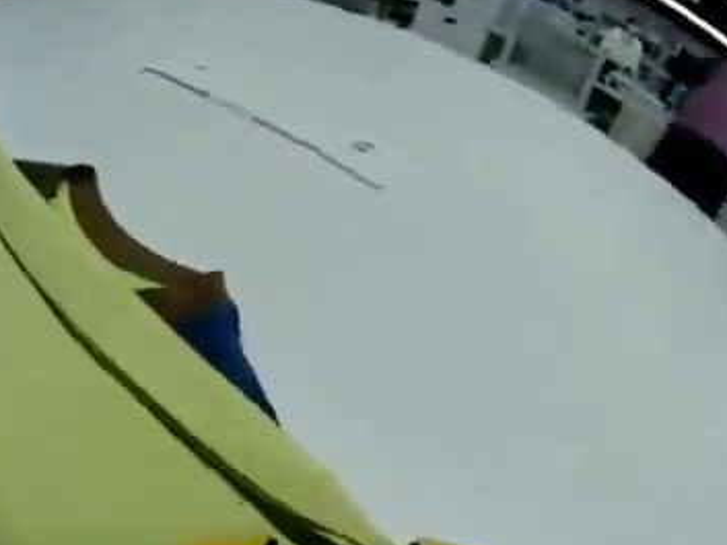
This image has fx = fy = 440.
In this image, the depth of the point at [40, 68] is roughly 13.6 in.
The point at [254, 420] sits 5.4 in from the camera.
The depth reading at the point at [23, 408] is 4.4 in.
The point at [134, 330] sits 5.8 in from the camera.
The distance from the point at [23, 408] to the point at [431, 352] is 6.6 in.
